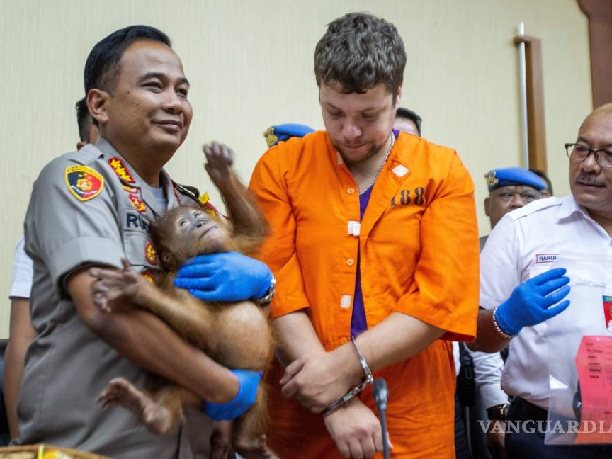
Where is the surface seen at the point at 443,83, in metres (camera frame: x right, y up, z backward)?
(0.89, 0.95, -4.28)

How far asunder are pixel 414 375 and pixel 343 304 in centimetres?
26

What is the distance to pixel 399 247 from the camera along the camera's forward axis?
5.45ft

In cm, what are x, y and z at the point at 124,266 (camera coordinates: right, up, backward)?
(-35, -7, -129)

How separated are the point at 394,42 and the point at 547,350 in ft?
3.44

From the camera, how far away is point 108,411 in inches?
52.9

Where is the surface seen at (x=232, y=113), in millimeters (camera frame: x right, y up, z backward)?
(-383, 605, -3464)

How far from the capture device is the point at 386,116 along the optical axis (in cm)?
166

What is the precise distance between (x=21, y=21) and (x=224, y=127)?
3.42 feet

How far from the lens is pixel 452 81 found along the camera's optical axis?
4316 mm

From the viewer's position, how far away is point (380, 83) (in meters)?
1.60

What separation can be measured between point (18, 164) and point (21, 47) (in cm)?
51

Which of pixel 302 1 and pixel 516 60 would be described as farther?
pixel 516 60

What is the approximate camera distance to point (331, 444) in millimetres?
1647

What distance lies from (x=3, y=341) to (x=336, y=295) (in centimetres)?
157

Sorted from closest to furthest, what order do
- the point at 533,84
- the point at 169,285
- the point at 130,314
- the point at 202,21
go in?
the point at 130,314, the point at 169,285, the point at 202,21, the point at 533,84

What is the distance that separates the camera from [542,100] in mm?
4633

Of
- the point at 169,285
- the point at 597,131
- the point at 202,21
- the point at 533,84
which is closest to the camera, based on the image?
the point at 169,285

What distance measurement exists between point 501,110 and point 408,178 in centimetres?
308

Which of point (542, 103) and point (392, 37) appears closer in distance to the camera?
point (392, 37)

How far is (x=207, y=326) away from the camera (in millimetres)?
1407

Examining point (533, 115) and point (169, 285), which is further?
point (533, 115)

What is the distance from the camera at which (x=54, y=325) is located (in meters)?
1.37
